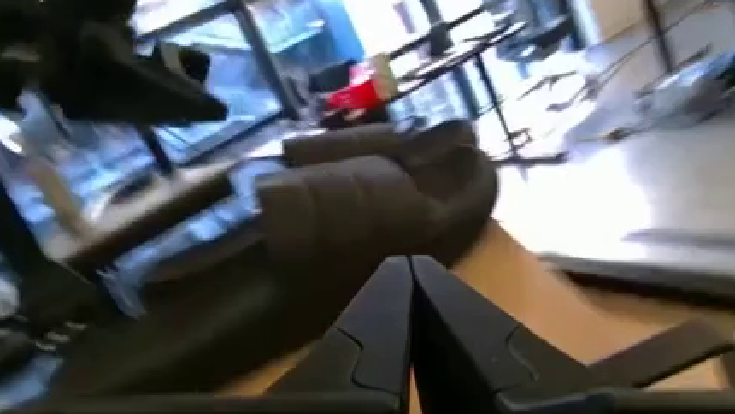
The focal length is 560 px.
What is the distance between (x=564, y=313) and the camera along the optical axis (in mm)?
206

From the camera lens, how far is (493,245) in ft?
0.88

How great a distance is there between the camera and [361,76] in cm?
271.1

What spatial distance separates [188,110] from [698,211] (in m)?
2.19

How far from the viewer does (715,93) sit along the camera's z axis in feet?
9.48

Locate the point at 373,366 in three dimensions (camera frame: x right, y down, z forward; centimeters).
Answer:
(0.1, 1.8, 6.4)

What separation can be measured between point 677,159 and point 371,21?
2.23m

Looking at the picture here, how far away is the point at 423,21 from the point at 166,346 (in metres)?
4.03

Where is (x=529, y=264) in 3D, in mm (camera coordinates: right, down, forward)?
(71, 25, 245)

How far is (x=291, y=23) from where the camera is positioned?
12.024 feet

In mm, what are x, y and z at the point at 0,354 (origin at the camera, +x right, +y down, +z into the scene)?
(-623, 251, 937)

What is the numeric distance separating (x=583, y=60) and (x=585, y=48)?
208mm

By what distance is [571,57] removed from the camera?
4.18 meters

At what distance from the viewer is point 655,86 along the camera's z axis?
125.71 inches

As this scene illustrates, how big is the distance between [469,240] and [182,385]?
0.496 ft

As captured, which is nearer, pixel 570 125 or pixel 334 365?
pixel 334 365

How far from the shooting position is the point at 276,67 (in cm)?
364.6

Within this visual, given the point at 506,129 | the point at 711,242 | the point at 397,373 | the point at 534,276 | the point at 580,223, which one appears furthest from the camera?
the point at 506,129

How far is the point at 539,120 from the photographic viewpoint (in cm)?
386.5

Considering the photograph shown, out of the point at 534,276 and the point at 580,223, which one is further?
the point at 580,223

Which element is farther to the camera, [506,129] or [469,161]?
[506,129]

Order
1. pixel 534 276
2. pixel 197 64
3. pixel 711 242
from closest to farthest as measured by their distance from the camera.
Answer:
pixel 534 276 → pixel 197 64 → pixel 711 242

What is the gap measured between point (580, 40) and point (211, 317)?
4.57 meters
